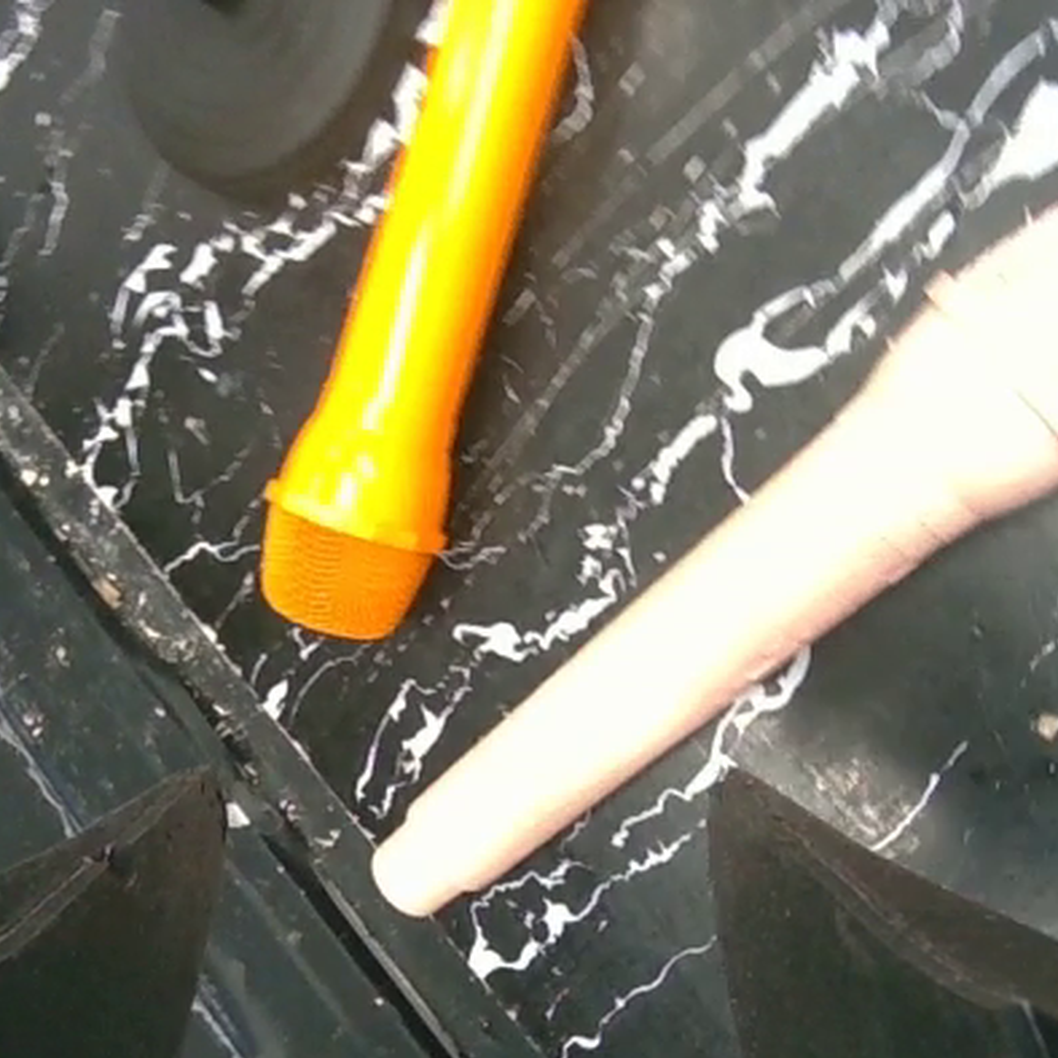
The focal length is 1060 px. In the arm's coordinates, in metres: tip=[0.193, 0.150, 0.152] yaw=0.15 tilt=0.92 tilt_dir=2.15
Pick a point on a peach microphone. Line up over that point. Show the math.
Peach microphone: at (1040, 355)
Where the gripper would land: (694, 715)
Error right in the picture ≈ 0.071 m
Error up in the picture ≈ 0.073 m
Picture right, in the arm's axes = (cos(yaw), sin(yaw)) = (cos(0.15), sin(0.15)) = (0.989, 0.149)
Picture up, in the arm's axes = (-sin(yaw), cos(yaw)) = (-0.149, 0.989)
Move = error right × picture right + error up × picture up = 0.071 × (0.989, 0.149) + 0.073 × (-0.149, 0.989) = (0.059, 0.083) m
Goal = tip + move = (0.193, 0.150) + (0.059, 0.083) = (0.252, 0.233) m
Distance to move = √(0.059² + 0.083²) = 0.102 m
Lined up to begin with (within 0.02 m)? 0.102 ≥ 0.02, so no
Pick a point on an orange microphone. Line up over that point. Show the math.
Orange microphone: at (358, 495)
Where the gripper would land: (694, 715)
Error right in the picture ≈ -0.082 m
Error up in the picture ≈ 0.053 m
Picture right, in the arm's axes = (cos(yaw), sin(yaw)) = (cos(0.15), sin(0.15)) = (0.989, 0.149)
Picture up, in the arm's axes = (-sin(yaw), cos(yaw)) = (-0.149, 0.989)
Move = error right × picture right + error up × picture up = -0.082 × (0.989, 0.149) + 0.053 × (-0.149, 0.989) = (-0.089, 0.040) m
Goal = tip + move = (0.193, 0.150) + (-0.089, 0.040) = (0.104, 0.190) m
Distance to move = √((-0.089)² + 0.040²) = 0.098 m
Lined up to begin with (within 0.02 m)? 0.098 ≥ 0.02, so no
